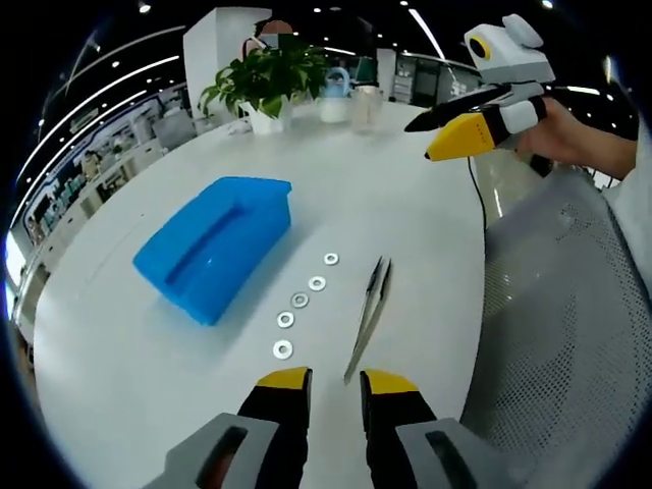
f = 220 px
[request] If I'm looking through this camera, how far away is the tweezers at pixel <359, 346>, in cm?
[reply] 16.1 centimeters
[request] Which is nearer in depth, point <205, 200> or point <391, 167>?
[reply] point <205, 200>
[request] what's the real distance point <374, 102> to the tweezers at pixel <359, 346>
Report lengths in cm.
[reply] 55.7 centimeters
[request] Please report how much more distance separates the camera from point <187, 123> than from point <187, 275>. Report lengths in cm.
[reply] 126.5 centimeters
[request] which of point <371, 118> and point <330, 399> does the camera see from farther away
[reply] point <371, 118>
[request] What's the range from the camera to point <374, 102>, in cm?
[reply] 43.2 centimeters
